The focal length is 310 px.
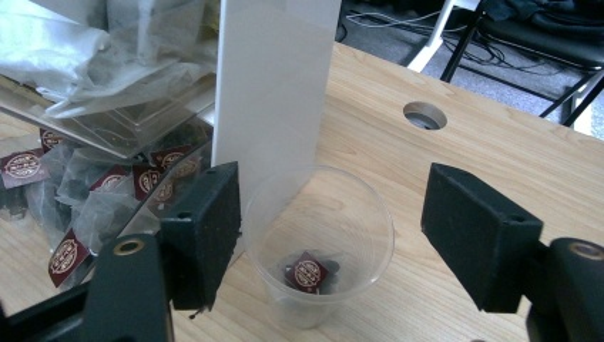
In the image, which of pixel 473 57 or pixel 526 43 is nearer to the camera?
pixel 526 43

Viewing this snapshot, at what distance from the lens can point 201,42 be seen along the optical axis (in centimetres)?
11.2

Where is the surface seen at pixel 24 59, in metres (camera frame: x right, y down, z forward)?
(-0.076, -0.031, 0.085)

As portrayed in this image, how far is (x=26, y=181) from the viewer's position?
0.173 metres

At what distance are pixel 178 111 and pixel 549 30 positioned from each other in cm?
116.8

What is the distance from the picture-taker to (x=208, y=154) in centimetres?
14.1

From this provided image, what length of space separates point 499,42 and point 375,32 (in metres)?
0.896

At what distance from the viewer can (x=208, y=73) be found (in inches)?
4.83

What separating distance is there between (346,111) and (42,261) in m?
0.293

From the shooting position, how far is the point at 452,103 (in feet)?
1.208

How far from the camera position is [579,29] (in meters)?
0.874

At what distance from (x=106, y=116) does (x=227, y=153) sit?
5.1 cm

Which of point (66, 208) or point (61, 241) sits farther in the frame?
point (66, 208)

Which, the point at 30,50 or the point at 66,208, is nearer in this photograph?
the point at 30,50

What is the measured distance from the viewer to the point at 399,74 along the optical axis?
399mm

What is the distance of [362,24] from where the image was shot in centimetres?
178.3

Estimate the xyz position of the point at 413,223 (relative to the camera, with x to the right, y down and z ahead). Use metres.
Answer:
(0.093, 0.043, 0.256)

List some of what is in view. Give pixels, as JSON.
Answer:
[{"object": "tea bag", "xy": [306, 272]}, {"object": "cup", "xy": [321, 241]}]
